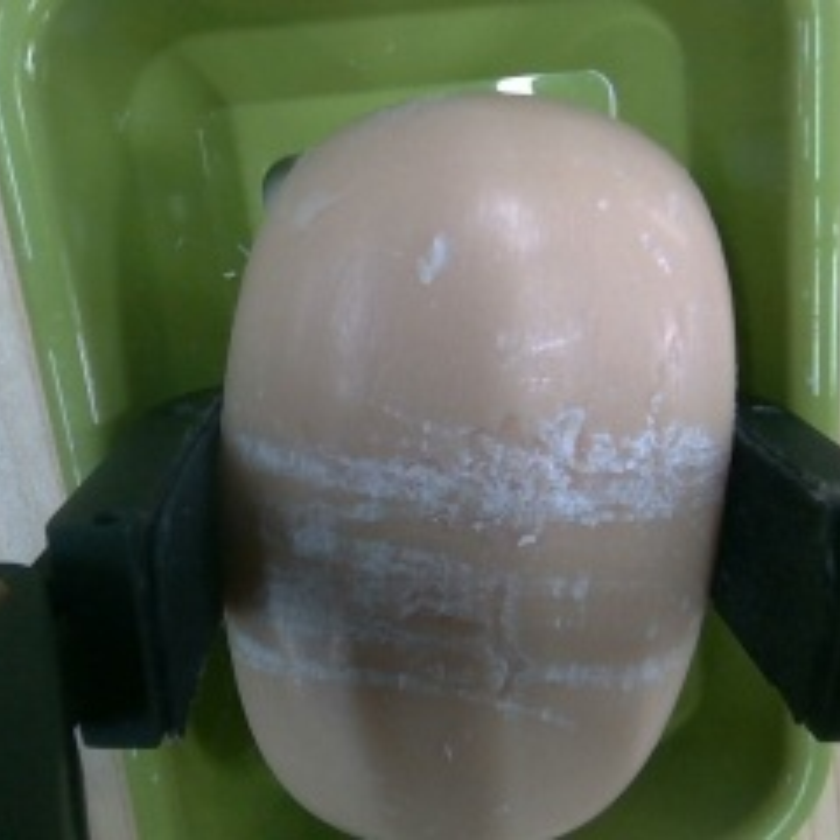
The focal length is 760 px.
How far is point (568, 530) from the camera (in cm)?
6.4
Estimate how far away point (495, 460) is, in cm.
6.2
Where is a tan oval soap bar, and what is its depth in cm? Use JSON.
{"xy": [477, 390], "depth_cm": 6.2}
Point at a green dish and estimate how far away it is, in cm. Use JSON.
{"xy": [155, 96], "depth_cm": 9.4}
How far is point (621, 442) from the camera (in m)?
0.064
